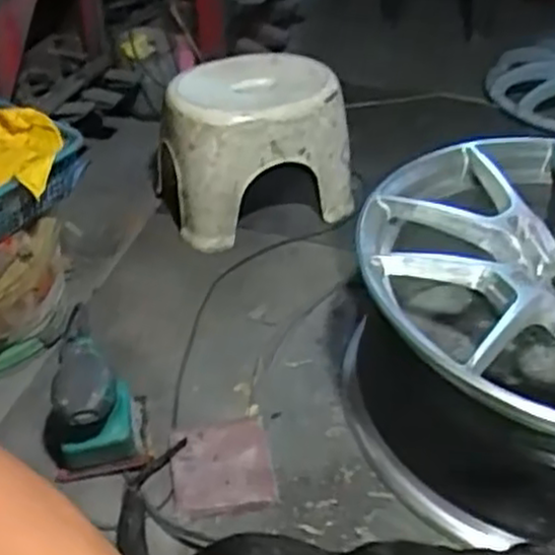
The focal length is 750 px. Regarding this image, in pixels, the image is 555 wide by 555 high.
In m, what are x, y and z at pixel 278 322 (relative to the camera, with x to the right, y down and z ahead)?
(0.001, 0.066, 1.130)

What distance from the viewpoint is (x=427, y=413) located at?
87.7 centimetres

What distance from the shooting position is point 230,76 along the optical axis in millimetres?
1296

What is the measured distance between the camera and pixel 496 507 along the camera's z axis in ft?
2.72

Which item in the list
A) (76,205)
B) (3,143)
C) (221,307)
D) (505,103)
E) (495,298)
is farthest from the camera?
(505,103)

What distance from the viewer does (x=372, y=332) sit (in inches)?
45.01

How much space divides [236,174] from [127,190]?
12.61 inches

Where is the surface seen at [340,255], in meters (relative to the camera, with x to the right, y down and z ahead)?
(0.105, -0.038, 1.268)

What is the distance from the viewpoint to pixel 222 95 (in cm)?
129.2

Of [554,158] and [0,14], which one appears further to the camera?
[0,14]

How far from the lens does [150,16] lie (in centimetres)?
179.0

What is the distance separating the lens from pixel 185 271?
1.24 meters

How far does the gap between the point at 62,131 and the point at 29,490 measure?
2.525 feet

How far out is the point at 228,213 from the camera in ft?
4.15

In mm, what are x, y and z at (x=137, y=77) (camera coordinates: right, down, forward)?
(-301, -430, 1589)

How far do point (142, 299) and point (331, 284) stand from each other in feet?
0.99

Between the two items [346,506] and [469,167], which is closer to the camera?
[346,506]

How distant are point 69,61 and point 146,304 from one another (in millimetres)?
748

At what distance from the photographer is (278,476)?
36.86 inches

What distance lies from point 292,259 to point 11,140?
0.49 m

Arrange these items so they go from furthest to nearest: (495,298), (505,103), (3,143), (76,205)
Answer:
(505,103)
(76,205)
(3,143)
(495,298)

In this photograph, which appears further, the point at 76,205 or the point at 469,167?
the point at 76,205

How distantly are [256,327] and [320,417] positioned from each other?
0.19 metres
